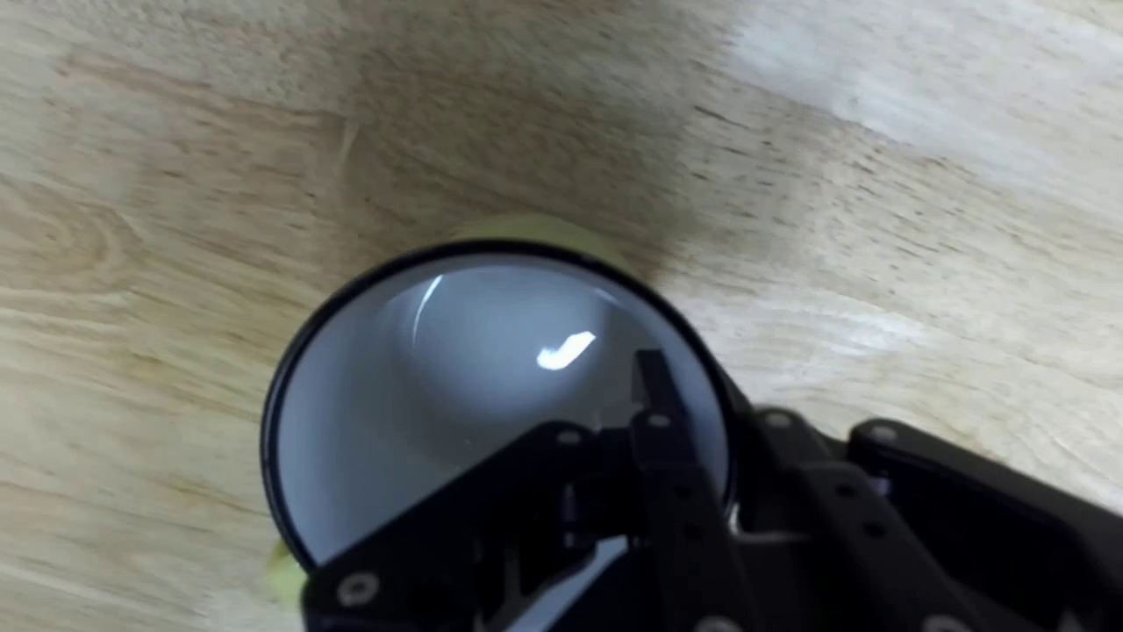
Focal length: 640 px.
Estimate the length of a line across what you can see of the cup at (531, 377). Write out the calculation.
Physical size ≈ 9.6 cm
Edge pixels: (262, 443), (698, 337)
Apparent size = √((698 − 262)² + (443 − 337)²) = 449 px
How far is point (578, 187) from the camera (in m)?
0.20
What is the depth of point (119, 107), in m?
0.20
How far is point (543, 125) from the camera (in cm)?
19.9
